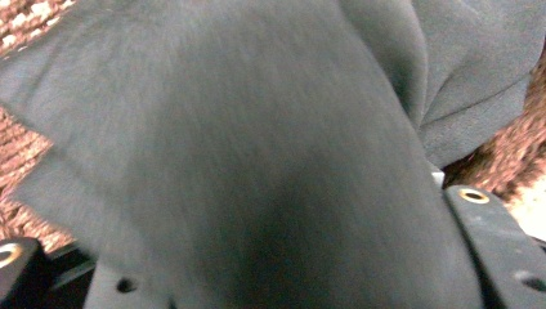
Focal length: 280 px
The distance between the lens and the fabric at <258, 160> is 5.4 centimetres.
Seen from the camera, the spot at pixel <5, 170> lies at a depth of 20.4 centimetres.
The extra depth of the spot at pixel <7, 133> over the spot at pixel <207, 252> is 15.7 centimetres.
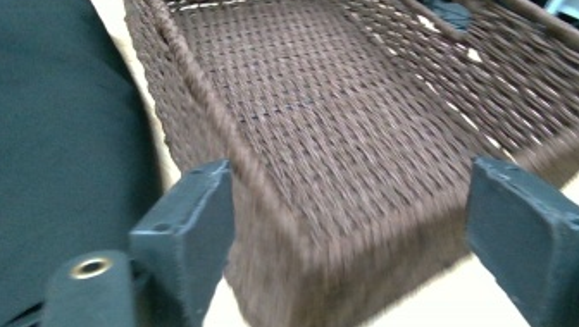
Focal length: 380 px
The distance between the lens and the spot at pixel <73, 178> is 25.4 centimetres.
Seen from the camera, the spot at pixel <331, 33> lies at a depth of 43.3 centimetres.
